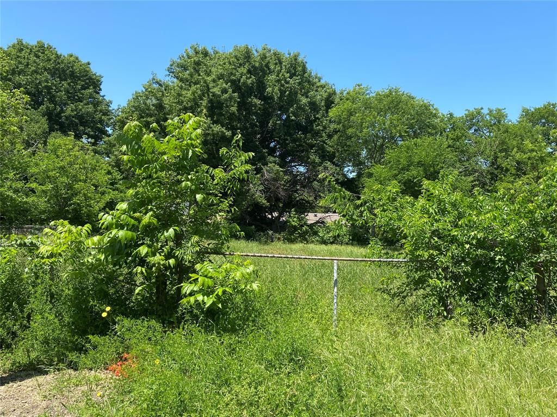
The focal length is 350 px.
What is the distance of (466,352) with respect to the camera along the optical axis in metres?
3.76

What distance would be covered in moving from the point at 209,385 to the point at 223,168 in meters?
2.95

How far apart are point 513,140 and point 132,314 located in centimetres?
3057

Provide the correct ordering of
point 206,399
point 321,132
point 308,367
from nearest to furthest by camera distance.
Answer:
1. point 206,399
2. point 308,367
3. point 321,132

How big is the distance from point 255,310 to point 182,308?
93 centimetres

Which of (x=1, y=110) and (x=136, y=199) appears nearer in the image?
(x=136, y=199)

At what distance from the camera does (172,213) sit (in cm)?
450

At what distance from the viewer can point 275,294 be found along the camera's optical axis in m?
5.11

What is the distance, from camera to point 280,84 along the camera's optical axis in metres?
22.2

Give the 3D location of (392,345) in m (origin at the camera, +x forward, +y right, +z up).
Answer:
(4.05, 1.30, -1.57)

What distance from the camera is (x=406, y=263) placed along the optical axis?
4906 millimetres

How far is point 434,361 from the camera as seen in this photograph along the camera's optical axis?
12.0ft

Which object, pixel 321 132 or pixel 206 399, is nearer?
pixel 206 399

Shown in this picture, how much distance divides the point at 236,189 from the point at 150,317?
197cm

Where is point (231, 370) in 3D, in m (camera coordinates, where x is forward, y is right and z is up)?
(3.20, -0.42, -1.46)

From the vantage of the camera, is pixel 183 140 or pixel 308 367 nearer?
pixel 308 367

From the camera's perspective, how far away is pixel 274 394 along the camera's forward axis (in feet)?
9.53

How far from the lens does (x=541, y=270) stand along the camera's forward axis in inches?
181

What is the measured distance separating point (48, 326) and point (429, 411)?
158 inches

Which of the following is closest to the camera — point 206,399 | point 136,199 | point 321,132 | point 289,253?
point 206,399

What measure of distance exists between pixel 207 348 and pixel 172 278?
1.41m

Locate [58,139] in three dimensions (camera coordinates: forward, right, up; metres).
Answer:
(16.44, -10.21, 3.19)

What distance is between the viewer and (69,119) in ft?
96.5
